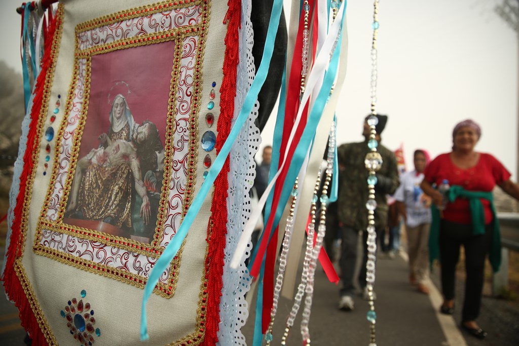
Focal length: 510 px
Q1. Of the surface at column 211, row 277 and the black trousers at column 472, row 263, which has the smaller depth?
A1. surface at column 211, row 277

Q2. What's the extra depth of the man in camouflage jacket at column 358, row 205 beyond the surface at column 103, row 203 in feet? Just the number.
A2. 7.3

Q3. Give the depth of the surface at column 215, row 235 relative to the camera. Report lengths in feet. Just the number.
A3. 6.5

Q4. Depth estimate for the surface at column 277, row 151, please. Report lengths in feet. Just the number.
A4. 6.8

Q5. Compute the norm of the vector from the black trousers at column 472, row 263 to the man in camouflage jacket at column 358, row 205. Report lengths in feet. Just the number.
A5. 3.4

